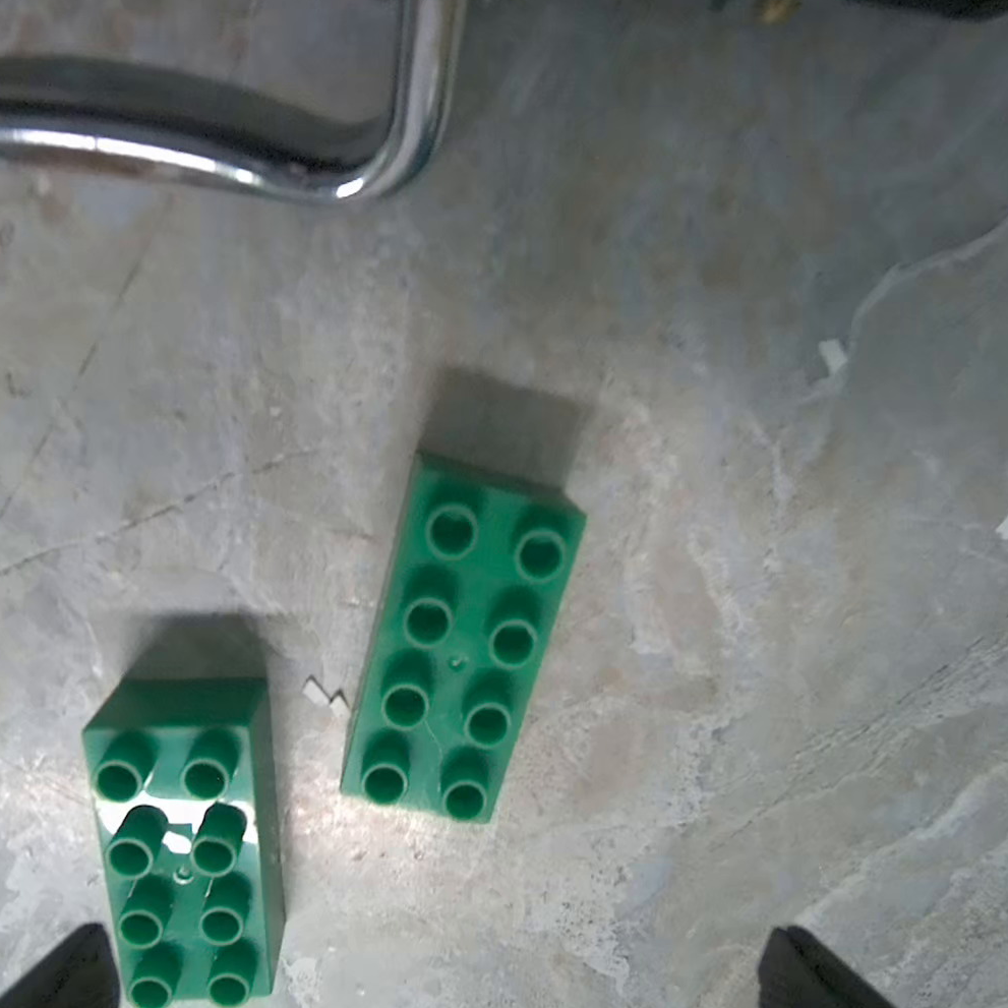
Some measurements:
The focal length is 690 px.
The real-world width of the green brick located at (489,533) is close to 3.1 centimeters.
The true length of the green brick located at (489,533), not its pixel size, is 6.5 centimeters.
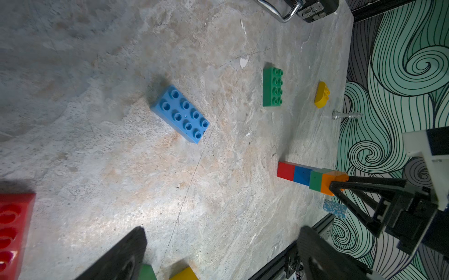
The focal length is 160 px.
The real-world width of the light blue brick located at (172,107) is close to 3.4 centimeters.
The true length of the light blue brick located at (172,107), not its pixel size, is 6.3 centimeters.
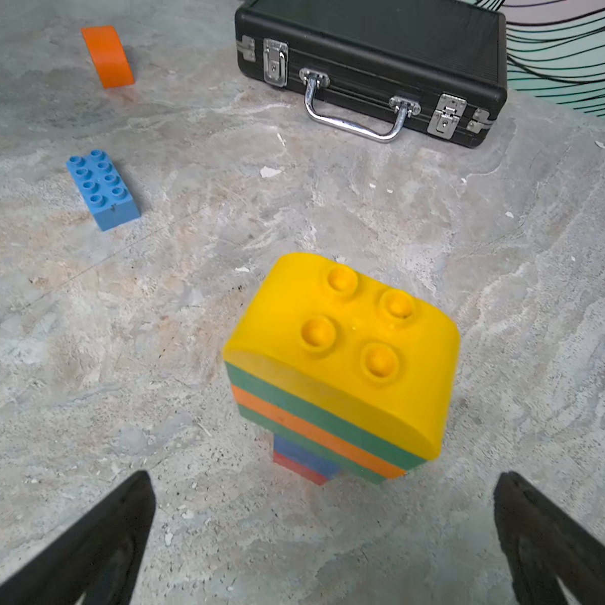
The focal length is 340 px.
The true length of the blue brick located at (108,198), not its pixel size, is 6.6 centimeters.
